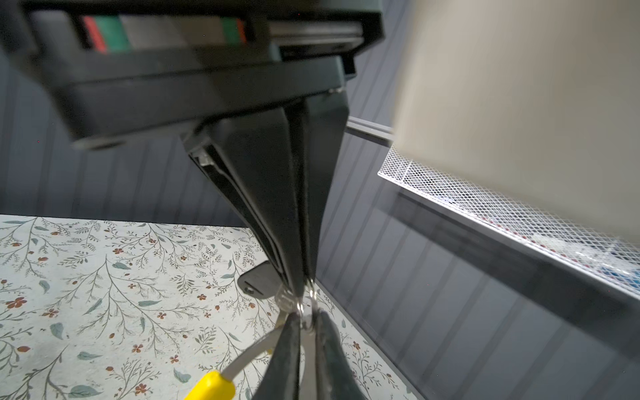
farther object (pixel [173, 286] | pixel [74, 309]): Pixel [173, 286].
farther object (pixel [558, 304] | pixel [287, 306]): Pixel [558, 304].
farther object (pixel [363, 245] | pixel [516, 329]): Pixel [363, 245].
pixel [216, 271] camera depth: 551 mm.
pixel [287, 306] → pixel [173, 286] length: 450 mm.
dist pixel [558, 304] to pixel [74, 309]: 771 mm.
